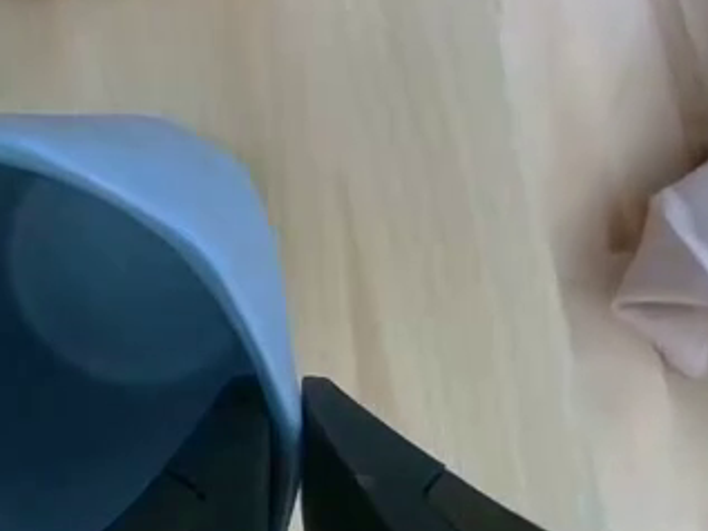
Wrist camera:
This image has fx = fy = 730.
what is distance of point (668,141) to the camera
35.9 cm
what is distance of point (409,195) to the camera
20.3 cm
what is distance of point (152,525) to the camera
6.0 cm
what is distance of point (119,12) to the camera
19.1 cm
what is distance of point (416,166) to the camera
20.2 cm
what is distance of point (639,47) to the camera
35.4 cm
